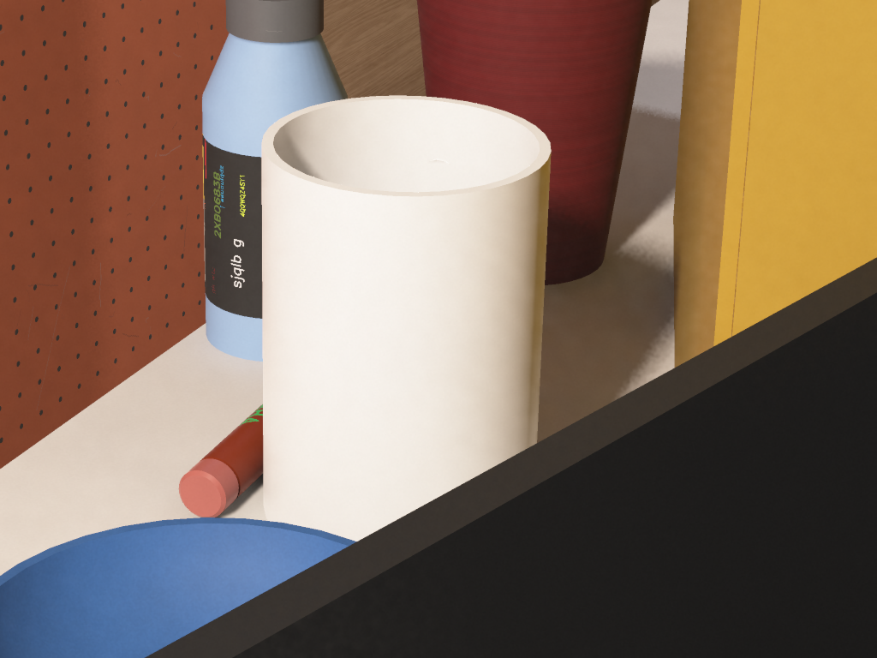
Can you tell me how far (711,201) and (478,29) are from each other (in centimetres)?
22.7

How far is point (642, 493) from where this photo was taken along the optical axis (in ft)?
1.166

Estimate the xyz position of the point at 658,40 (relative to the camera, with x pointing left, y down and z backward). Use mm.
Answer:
(-98, -129, -1072)

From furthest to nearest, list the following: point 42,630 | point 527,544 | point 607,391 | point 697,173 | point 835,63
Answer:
point 607,391 > point 697,173 > point 42,630 > point 835,63 > point 527,544

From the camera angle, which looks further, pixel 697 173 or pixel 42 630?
pixel 697 173

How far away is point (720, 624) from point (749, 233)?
0.422 ft

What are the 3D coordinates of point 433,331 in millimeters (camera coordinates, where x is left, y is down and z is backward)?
(1, 1, -614)

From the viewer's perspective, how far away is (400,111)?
665mm

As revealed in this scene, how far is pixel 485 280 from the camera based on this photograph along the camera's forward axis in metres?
0.614

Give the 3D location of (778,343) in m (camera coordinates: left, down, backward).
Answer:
(-0.054, 0.002, -0.376)

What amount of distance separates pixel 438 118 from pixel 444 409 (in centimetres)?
8.9

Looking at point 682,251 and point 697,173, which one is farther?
point 682,251

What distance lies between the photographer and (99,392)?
4.029 ft

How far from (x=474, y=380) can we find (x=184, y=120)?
653 mm

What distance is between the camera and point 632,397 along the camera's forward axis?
358 millimetres

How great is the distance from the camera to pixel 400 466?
0.629 meters

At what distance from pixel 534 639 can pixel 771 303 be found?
17.4 centimetres

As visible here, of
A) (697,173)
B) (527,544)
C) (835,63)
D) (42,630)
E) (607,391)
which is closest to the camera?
(527,544)

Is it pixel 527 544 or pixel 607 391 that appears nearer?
pixel 527 544

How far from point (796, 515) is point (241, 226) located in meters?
0.370

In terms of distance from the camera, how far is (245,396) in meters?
0.737

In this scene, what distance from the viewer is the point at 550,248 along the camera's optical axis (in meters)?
0.813

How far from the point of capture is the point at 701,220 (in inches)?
24.39
